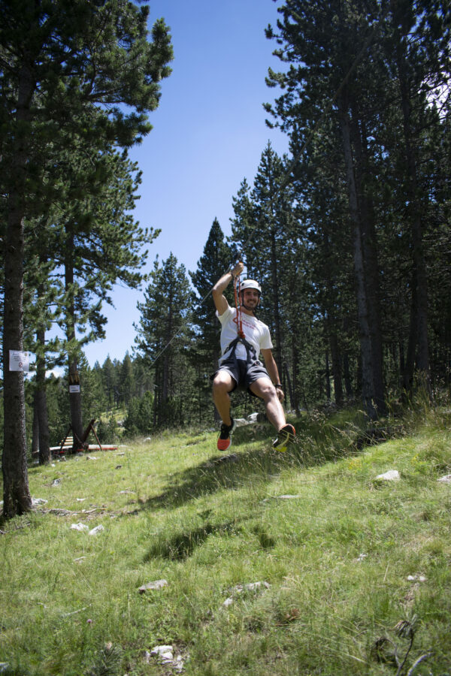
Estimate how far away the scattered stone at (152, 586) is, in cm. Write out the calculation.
Endpoints: (138, 590), (167, 582)
True size ~ 21.8 cm
Size in pixels = sqrt((167 - 138)**2 + (590 - 582)**2) = 30 px
Focal length ~ 400 px
Depth = focal length * true size / size in pixels = 400 * 21.8 / 30 = 290.7 cm
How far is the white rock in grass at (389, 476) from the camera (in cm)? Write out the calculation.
Endpoints: (376, 476), (400, 475)
True size ~ 22.8 cm
Size in pixels = sqrt((400 - 376)**2 + (476 - 475)**2) = 24 px
Depth = focal length * true size / size in pixels = 400 * 22.8 / 24 = 380.0 cm
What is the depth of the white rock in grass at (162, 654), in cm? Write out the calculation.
Endpoints: (150, 653), (173, 653)
True size ~ 12.5 cm
Size in pixels = 173 - 150 = 23 px
Depth = focal length * true size / size in pixels = 400 * 12.5 / 23 = 217.4 cm
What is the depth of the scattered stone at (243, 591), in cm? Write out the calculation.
Endpoints: (222, 605), (269, 584)
True size ~ 32.7 cm
Size in pixels = sqrt((269 - 222)**2 + (605 - 584)**2) = 51 px
Depth = focal length * true size / size in pixels = 400 * 32.7 / 51 = 256.5 cm
